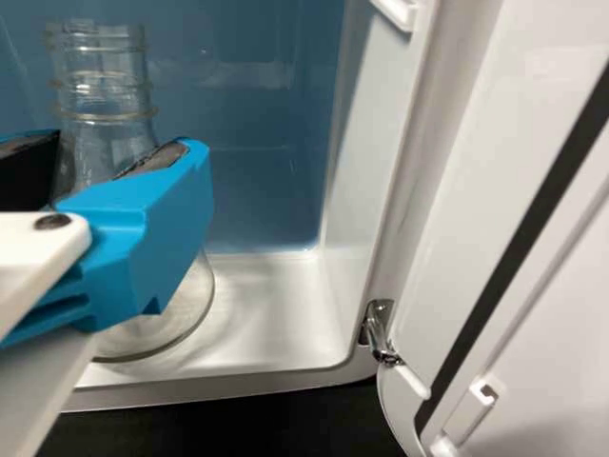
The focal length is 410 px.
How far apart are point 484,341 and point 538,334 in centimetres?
1.6

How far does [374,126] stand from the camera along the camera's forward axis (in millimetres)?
156

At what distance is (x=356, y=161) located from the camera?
18.1 centimetres

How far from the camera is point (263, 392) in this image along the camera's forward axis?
0.225 meters

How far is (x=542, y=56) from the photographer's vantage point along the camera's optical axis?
0.309 ft

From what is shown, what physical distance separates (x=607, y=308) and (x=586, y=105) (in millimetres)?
51

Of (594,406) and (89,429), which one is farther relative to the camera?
(89,429)

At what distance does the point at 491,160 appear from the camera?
114 mm

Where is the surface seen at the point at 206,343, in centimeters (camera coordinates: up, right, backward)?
(-6.0, -5.0, -22.0)

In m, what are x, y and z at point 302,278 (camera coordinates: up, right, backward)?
(-0.030, 0.001, -0.256)

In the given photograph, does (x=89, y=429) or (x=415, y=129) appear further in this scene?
(x=89, y=429)

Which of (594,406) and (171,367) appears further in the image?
(171,367)

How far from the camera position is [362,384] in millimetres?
237

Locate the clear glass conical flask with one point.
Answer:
(100,76)

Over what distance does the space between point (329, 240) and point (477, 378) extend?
0.116m

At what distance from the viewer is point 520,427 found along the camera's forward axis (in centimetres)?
14.1

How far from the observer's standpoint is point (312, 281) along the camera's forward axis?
25.5cm

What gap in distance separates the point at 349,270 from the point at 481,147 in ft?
0.320
